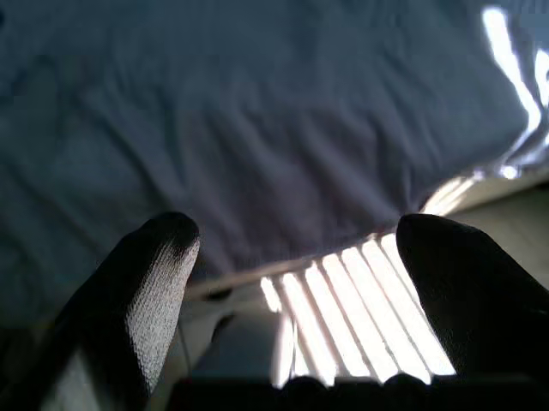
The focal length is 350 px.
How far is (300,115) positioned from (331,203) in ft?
0.278

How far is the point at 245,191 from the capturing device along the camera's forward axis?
314 mm

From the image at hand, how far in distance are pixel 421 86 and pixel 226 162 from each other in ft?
0.642

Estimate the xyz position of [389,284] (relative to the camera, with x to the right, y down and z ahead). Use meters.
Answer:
(0.243, 0.168, 0.725)

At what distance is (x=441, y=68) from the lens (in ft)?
1.095

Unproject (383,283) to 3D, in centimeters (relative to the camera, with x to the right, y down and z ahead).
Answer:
(23.0, 16.6, 72.5)

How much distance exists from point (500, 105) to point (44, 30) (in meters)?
0.466

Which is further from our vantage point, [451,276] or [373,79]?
[373,79]

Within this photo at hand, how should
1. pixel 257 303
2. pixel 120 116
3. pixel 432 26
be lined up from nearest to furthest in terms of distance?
pixel 120 116
pixel 432 26
pixel 257 303

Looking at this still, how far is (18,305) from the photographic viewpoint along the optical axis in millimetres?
315

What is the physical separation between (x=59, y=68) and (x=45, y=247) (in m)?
0.171

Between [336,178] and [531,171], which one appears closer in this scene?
[336,178]

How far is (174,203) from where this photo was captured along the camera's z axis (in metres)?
0.306

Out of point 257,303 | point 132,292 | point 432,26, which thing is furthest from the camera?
point 257,303

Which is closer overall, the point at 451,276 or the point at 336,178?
the point at 451,276

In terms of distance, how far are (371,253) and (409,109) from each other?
1.609 ft

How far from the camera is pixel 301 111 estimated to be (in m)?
0.305

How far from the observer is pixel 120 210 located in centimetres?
30.8

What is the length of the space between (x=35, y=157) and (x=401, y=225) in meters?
0.306

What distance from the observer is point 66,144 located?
299 millimetres

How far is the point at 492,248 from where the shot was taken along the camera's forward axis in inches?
3.01

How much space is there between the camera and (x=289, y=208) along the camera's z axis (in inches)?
12.65

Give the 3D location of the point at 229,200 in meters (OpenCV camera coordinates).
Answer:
(-0.039, -0.003, 0.315)
